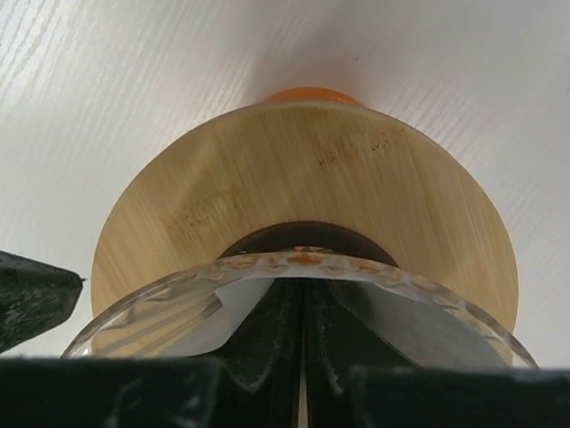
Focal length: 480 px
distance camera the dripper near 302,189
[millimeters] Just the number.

117

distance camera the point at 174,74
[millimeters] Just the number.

247

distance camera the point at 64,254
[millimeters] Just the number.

295

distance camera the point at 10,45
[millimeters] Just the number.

246

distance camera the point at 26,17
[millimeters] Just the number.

240

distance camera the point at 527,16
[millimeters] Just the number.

226

